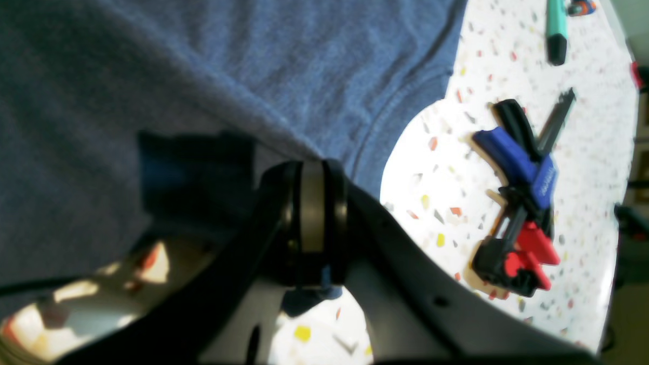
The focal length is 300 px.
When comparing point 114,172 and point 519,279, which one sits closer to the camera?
point 114,172

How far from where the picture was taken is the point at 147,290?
0.145 metres

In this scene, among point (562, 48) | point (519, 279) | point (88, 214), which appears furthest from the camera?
point (562, 48)

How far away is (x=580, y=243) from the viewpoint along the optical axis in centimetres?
39.9

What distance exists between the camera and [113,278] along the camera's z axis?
0.138m

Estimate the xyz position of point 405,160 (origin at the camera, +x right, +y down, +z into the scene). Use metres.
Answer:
(0.066, -0.018, 0.242)

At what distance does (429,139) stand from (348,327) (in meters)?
0.166

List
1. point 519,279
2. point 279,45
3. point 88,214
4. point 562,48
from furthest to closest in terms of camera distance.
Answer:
point 562,48, point 519,279, point 279,45, point 88,214

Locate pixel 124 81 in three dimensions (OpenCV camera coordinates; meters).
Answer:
(-0.086, -0.043, 0.126)

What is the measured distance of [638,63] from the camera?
22.97 inches

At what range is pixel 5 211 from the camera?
0.384 ft

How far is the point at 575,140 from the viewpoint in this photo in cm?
40.6

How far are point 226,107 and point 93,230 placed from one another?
0.081 metres

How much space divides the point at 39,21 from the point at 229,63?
0.081m

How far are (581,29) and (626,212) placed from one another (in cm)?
29.0

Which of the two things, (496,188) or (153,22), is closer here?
(153,22)

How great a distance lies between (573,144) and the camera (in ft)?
1.319

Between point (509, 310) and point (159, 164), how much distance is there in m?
0.351

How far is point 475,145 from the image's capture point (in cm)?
29.2

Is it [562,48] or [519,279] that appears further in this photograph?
[562,48]

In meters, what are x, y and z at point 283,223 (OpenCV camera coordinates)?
(-0.012, 0.012, 0.086)

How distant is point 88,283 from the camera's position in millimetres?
133

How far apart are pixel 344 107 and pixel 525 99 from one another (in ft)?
0.854
